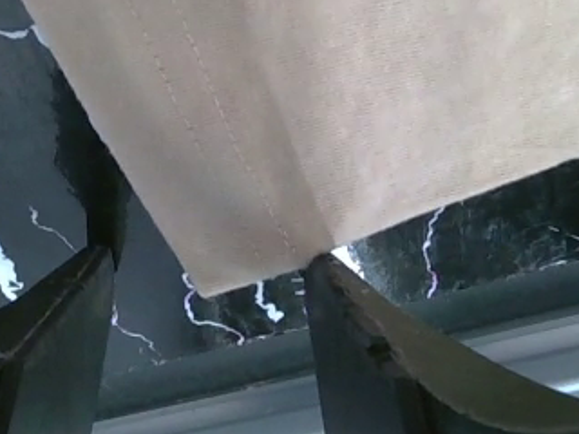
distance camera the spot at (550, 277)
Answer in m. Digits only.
0.182
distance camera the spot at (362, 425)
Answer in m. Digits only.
0.103
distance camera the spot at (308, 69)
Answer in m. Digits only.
0.123
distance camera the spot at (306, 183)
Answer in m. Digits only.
0.138
